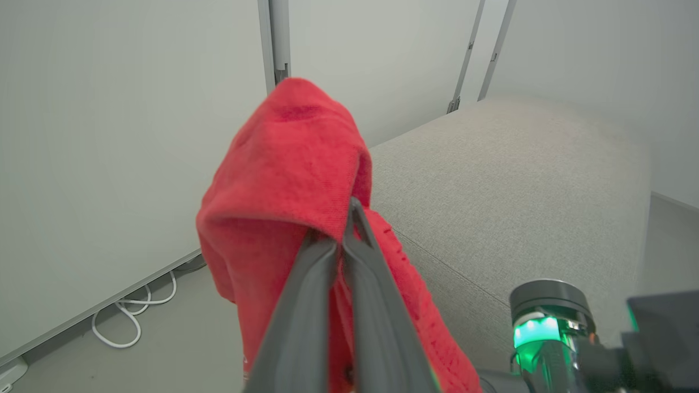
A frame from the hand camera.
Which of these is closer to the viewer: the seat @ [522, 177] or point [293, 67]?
The seat @ [522, 177].
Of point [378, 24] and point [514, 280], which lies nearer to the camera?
Point [514, 280].
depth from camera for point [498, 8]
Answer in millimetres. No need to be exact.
1170 millimeters.
